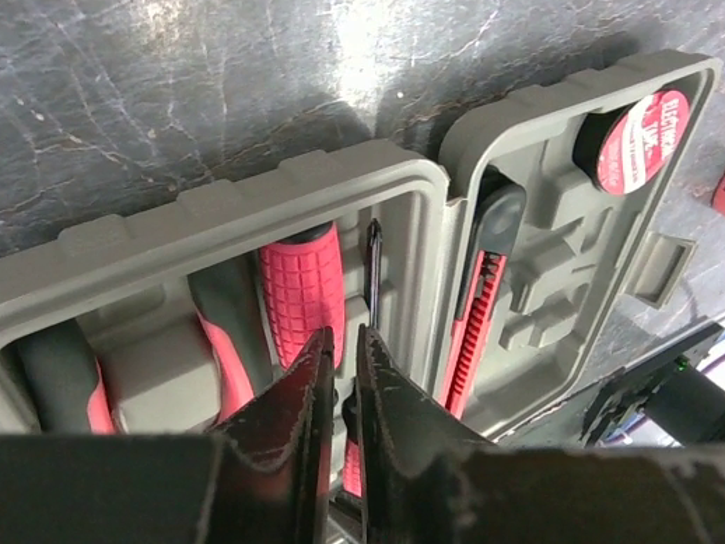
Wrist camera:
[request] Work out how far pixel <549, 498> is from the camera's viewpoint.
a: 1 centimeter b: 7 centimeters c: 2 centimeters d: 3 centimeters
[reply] d
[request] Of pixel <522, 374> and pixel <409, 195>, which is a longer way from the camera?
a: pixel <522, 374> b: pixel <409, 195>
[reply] a
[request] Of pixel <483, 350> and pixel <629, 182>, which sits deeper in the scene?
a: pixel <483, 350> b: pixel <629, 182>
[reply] a
